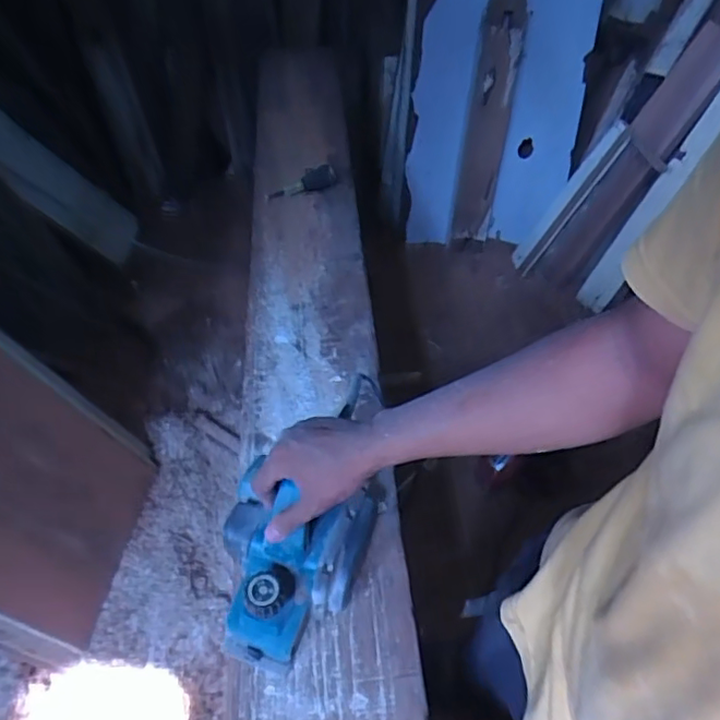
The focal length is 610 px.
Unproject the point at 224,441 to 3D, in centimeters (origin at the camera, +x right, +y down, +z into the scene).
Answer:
(-28.6, 17.1, 128.3)

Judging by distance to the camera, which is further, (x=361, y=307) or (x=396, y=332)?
(x=396, y=332)

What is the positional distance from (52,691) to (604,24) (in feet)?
7.78

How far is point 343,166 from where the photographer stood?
1.27m

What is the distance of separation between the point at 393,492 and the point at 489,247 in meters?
1.62

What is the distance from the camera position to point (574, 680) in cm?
38.9

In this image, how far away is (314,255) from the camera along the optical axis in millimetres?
1082

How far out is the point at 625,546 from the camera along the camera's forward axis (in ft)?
1.23

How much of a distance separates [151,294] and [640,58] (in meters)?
1.84

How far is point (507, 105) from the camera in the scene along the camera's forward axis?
1.98 metres

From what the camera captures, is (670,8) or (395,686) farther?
(670,8)

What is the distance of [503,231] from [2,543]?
1.84 metres

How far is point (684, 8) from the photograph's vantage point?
1.91m

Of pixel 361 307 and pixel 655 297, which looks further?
pixel 361 307

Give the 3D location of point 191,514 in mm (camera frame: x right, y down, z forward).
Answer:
(-314, 288, 1135)

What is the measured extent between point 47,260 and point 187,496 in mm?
758

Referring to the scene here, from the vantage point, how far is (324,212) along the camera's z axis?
1.16m

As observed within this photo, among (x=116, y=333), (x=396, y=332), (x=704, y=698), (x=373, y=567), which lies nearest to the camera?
(x=704, y=698)

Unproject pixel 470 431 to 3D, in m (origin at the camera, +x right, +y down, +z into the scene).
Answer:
(0.094, 0.061, 0.517)

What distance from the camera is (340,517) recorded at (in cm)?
66.3

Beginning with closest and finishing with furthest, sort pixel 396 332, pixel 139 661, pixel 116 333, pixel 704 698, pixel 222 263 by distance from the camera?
pixel 704 698, pixel 139 661, pixel 116 333, pixel 222 263, pixel 396 332

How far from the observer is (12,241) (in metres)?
1.41

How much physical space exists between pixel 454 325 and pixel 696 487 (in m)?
1.84
